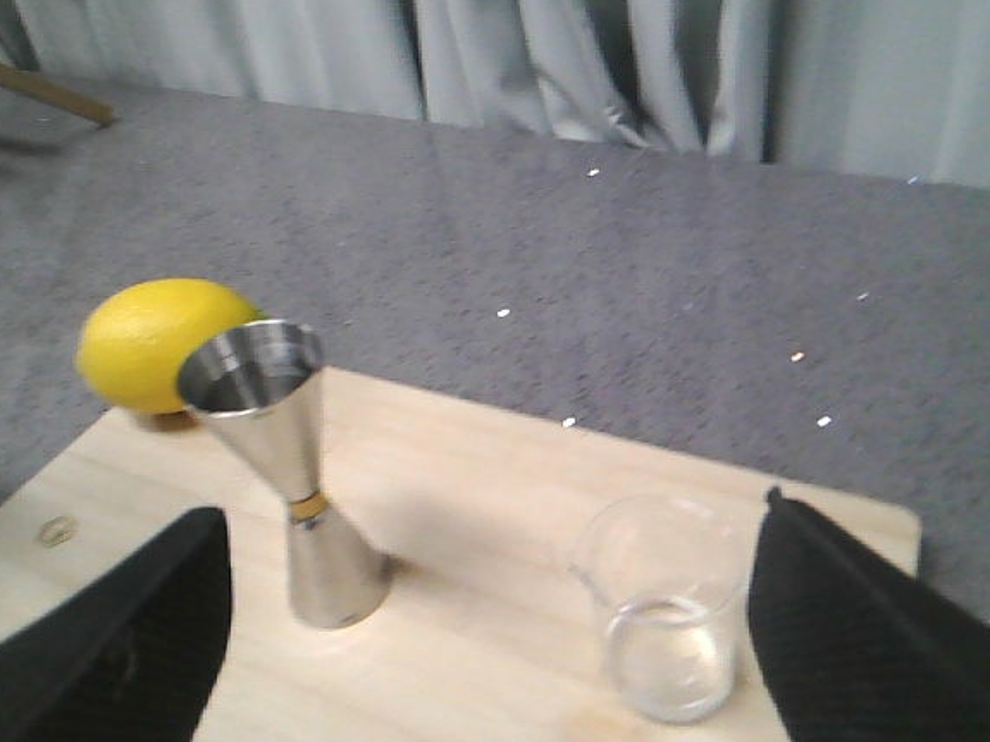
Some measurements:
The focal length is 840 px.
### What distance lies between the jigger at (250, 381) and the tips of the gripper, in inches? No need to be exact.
about 7 in

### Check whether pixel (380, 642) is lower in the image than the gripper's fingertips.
yes

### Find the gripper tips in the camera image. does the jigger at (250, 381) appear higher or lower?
higher

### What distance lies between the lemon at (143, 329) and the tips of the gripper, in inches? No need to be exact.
about 13 in

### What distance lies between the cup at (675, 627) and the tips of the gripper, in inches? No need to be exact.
about 7 in

